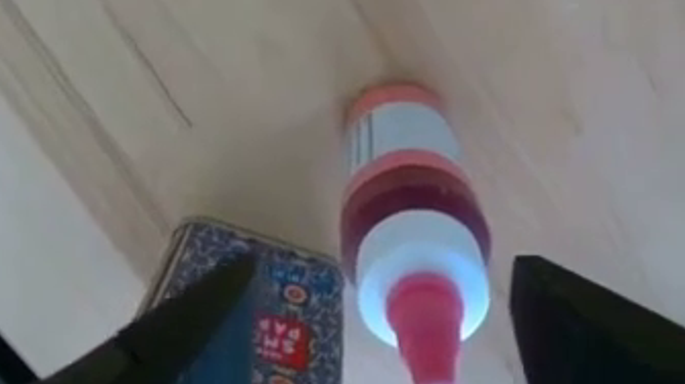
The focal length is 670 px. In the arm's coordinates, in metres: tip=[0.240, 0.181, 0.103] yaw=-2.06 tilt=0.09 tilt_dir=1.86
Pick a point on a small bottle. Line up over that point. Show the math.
Small bottle: pixel (418, 237)
Going straight down, the gripper lands at: (389, 162)
Offset right in the image: about 0.006 m
Offset up in the image: about -0.007 m
Image right, in the arm's axes = (cos(yaw), sin(yaw)) = (cos(-2.06), sin(-2.06)) = (-0.470, -0.883)
Image up, in the arm's axes = (-sin(yaw), cos(yaw)) = (0.883, -0.470)
Move = offset right * image right + offset up * image up = 0.006 * (-0.470, -0.883) + (-0.007) * (0.883, -0.470) = (-0.009, -0.002) m
Goal = tip + move = (0.240, 0.181) + (-0.009, -0.002) = (0.231, 0.179) m
Distance to move = sqrt((-0.009)^2 + (-0.002)^2) = 0.009 m
Lined up to begin with (within 0.02 m)? 0.009 < 0.02, so yes
